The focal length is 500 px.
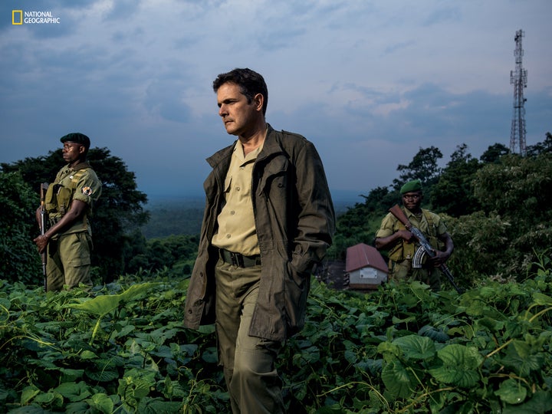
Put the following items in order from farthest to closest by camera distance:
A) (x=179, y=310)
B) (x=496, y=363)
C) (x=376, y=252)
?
(x=376, y=252) > (x=179, y=310) > (x=496, y=363)

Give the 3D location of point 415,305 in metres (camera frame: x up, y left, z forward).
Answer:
(-0.83, -1.18, 4.19)

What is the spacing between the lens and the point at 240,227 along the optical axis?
2.84 m

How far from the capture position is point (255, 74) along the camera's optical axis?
292 cm

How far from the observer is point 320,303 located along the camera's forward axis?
436cm

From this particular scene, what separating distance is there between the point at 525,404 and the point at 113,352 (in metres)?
2.41

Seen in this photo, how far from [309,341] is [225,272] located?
1.25 metres

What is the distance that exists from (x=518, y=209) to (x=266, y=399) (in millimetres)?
19328

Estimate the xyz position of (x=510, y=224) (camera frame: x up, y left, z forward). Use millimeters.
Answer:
(-643, -8727, 18562)

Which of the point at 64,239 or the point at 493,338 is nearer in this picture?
the point at 493,338

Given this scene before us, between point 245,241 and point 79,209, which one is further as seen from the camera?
point 79,209

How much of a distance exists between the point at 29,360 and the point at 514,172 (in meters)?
19.3

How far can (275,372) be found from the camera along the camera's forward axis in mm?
2514

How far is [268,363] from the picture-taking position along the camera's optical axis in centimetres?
252

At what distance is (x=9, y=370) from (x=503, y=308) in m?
3.20

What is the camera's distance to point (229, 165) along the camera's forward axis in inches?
122

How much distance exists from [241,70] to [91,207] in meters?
3.88

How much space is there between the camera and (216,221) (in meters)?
3.06

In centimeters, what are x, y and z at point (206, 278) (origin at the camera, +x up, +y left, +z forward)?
(-44, 42, 303)

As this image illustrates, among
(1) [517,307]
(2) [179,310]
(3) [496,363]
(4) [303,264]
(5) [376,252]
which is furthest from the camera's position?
(5) [376,252]

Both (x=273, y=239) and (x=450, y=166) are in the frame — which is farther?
(x=450, y=166)

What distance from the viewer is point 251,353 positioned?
249cm

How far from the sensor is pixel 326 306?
4.38m
